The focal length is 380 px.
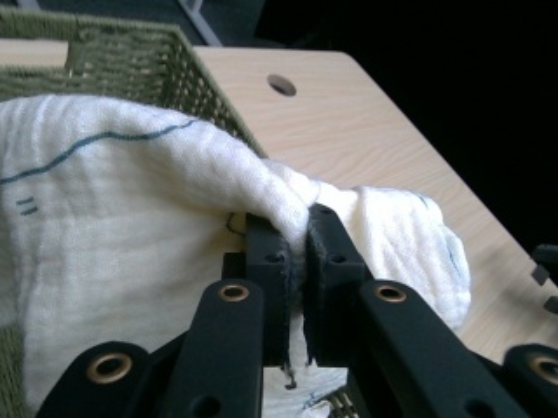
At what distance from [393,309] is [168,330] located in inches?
3.08

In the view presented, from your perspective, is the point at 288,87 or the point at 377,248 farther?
the point at 288,87

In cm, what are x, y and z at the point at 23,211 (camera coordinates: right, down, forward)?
(-7.1, 0.1, 10.0)

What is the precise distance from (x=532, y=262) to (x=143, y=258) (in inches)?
26.53

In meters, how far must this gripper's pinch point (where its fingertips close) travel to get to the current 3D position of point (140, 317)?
0.053

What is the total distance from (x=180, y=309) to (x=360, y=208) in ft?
0.226

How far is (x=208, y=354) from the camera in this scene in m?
0.056

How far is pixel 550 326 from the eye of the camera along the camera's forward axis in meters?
0.539

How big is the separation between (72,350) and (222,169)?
0.206ft

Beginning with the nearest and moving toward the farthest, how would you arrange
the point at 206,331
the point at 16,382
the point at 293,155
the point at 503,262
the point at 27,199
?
the point at 206,331 < the point at 27,199 < the point at 16,382 < the point at 293,155 < the point at 503,262

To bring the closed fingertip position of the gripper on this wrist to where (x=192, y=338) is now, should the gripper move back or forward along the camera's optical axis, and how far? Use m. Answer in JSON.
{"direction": "back", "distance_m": 0.055}

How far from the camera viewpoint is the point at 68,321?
99 millimetres

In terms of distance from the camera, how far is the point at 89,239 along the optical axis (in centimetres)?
10.8

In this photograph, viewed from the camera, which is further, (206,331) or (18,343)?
(18,343)

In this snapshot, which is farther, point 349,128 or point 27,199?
point 349,128

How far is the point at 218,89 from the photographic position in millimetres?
290

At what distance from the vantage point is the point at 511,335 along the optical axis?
0.489 metres

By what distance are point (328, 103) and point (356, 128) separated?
5.9 cm

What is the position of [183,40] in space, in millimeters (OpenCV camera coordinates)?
(-79, -140, 309)

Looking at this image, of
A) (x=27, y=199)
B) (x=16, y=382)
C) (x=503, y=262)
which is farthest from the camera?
(x=503, y=262)

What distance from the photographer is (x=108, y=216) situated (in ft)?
0.363

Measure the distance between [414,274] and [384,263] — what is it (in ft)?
0.034

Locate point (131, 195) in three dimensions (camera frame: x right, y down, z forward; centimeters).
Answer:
(-4.4, -0.4, 11.1)

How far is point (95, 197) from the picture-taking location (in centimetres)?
10.8

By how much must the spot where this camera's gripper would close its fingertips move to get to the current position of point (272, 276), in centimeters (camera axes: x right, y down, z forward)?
(-0.4, 0.7, -3.2)

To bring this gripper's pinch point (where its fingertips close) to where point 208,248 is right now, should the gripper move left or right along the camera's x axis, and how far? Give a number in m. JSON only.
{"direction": "left", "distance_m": 0.024}

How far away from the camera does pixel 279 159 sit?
0.471m
